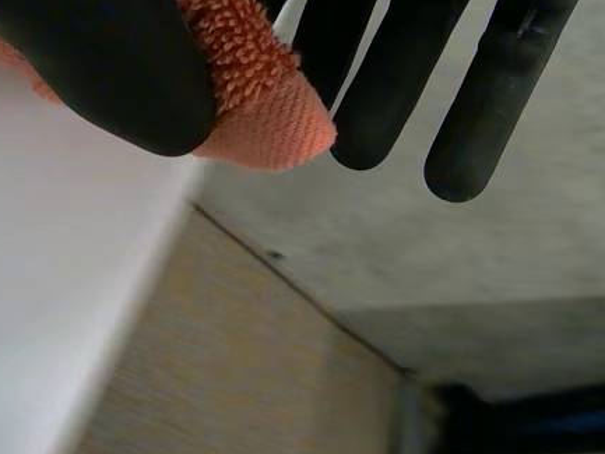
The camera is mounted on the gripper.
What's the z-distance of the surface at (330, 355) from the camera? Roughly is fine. 119cm
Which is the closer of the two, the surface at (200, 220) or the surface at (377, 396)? the surface at (200, 220)
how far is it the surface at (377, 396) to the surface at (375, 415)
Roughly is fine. 4cm
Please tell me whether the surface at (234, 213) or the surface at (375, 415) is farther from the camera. the surface at (375, 415)
